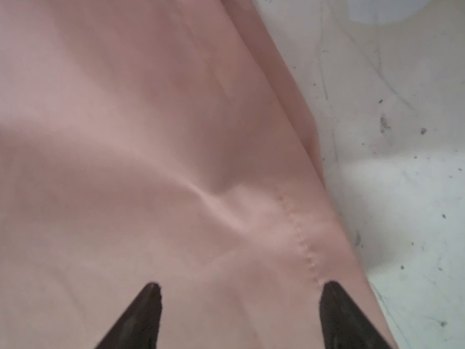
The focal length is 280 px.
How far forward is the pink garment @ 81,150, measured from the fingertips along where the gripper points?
Looks like 51 millimeters.
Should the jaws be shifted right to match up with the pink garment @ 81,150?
Nope.
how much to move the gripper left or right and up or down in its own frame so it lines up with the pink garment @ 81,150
Move 71 millimeters to the left and 23 millimeters up.
